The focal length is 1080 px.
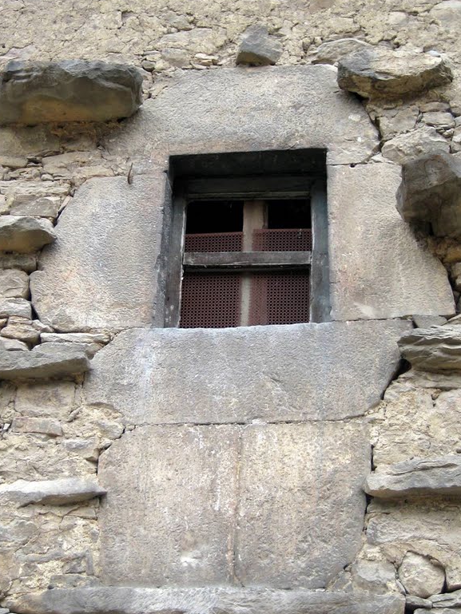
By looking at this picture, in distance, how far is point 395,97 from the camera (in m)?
4.43

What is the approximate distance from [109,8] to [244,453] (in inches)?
89.1

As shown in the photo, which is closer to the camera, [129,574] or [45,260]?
[129,574]

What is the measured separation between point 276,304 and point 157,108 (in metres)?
1.01

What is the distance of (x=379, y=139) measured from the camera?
4366 millimetres

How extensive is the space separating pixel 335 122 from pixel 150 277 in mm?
1010

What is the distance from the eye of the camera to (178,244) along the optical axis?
14.5 ft

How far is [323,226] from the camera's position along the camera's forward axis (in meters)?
4.39

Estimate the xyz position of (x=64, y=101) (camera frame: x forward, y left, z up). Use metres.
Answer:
(4.44, 0.69, 0.85)

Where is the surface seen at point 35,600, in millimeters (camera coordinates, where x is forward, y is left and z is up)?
(3530, 640, -966)

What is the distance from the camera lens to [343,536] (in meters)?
3.54

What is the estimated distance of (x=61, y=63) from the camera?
442 centimetres

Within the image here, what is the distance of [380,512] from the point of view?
3.56 m

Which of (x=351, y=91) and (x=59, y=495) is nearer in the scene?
(x=59, y=495)

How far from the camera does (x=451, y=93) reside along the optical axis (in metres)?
4.40

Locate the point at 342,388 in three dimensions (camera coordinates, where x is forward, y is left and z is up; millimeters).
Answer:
(3800, -394, -287)

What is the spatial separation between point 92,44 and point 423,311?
1949 millimetres

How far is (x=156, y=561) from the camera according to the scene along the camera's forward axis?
3583mm

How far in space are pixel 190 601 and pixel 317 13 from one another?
8.58 feet

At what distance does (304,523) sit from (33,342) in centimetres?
124
